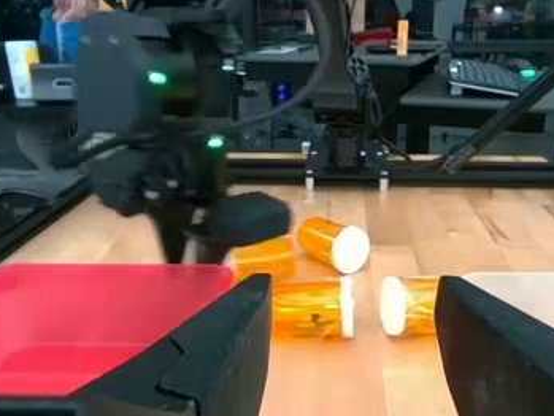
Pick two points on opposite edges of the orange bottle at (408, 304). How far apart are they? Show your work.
Real size: about 4.3 cm
Endpoints: (407, 334), (409, 279)
Apparent size = sqrt((409 - 407)^2 + (334 - 279)^2) = 55 px
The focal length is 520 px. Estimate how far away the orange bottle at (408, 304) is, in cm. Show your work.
Depth = focal length * real size / apparent size = 520 * 4.3 / 55 = 40.7 cm
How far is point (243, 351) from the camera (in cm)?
8.1
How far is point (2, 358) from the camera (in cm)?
37.3
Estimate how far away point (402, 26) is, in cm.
118.8
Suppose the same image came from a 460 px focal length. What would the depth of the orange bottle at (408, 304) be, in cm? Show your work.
Depth = focal length * real size / apparent size = 460 * 4.3 / 55 = 36.0 cm
